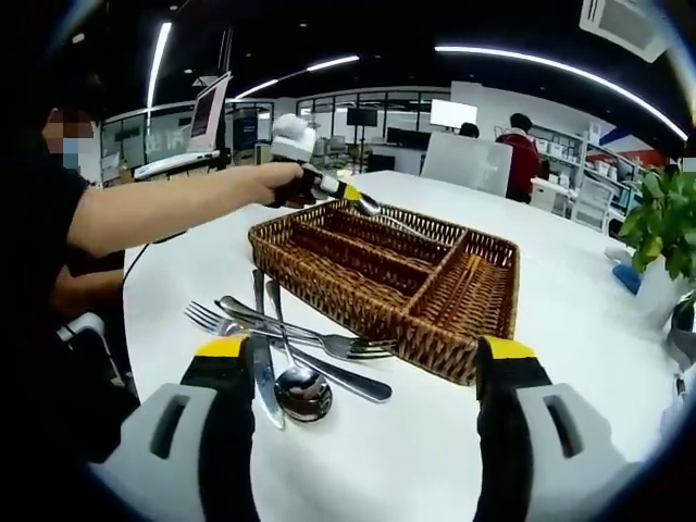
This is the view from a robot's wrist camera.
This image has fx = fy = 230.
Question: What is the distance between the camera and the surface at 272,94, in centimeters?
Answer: 486.7

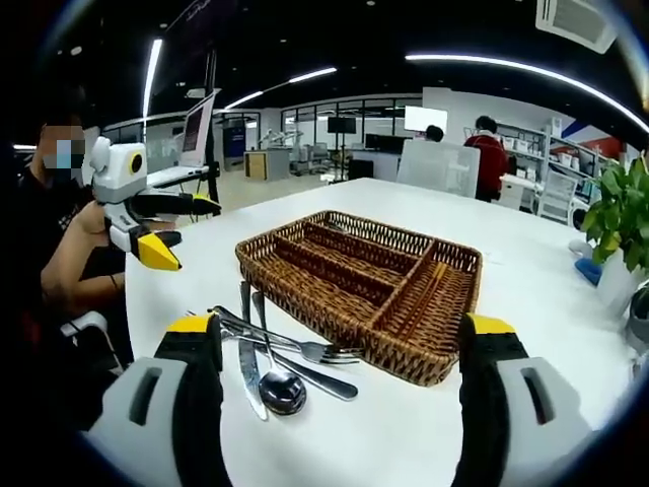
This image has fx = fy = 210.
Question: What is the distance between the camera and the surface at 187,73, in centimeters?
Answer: 263.3

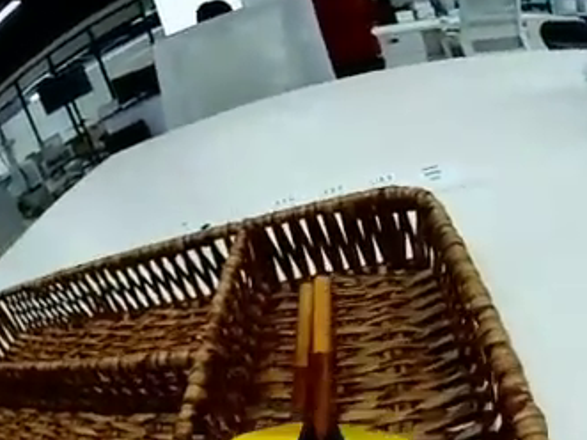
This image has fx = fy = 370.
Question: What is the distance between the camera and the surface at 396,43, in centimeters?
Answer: 221.4

